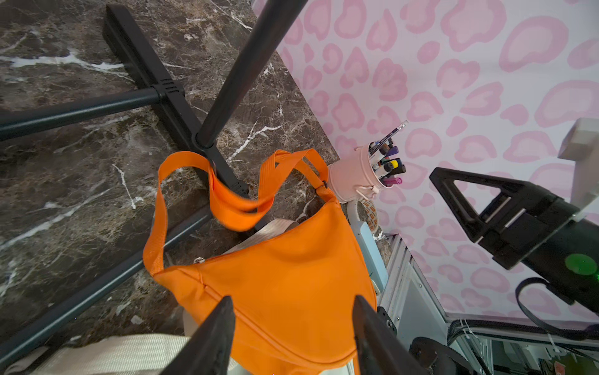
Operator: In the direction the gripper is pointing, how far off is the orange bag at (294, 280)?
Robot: around 107 millimeters
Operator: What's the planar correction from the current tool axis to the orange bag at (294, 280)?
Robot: 2 millimeters to the right; 110 millimeters down
